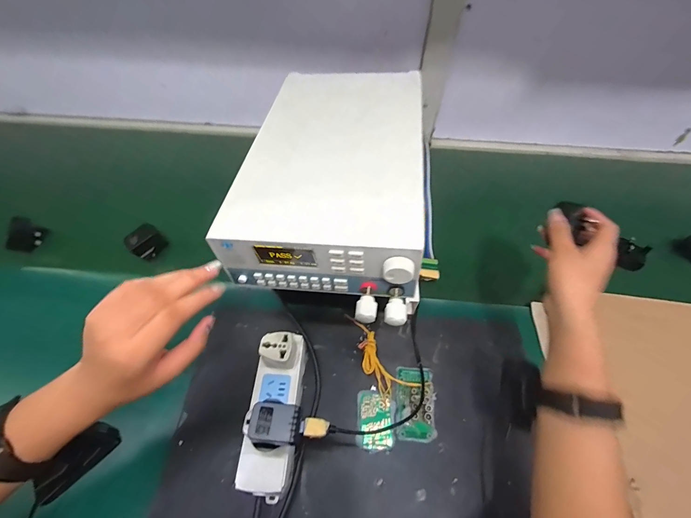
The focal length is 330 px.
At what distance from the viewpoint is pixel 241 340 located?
1.518 ft

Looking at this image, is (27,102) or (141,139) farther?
(27,102)

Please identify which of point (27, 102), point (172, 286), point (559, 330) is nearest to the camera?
point (172, 286)

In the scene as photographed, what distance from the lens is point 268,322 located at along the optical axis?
18.57 inches

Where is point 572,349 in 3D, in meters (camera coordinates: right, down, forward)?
(0.212, 0.084, 0.308)

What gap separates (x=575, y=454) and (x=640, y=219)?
0.814 m

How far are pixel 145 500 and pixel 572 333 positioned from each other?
48.1cm

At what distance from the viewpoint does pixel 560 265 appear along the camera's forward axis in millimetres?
342

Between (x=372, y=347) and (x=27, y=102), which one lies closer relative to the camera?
(x=372, y=347)

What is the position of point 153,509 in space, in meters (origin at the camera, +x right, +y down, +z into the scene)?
(-0.206, 0.269, 0.355)

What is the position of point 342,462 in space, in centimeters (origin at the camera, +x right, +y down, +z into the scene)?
(-0.3, 23.5, 38.1)

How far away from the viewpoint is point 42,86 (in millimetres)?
1481

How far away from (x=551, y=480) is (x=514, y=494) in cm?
10.0

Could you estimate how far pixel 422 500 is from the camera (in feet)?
1.177

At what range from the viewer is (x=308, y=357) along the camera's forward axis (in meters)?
0.445

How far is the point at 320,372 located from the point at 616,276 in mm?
759

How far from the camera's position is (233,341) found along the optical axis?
463 mm

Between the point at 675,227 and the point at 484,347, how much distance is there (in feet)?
2.217

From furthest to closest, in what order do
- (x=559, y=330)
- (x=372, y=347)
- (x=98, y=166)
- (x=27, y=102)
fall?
(x=27, y=102), (x=98, y=166), (x=372, y=347), (x=559, y=330)

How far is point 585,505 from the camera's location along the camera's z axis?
25.1 cm

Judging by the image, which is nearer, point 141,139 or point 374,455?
point 374,455

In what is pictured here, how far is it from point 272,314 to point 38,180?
706mm

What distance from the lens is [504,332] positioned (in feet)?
1.524
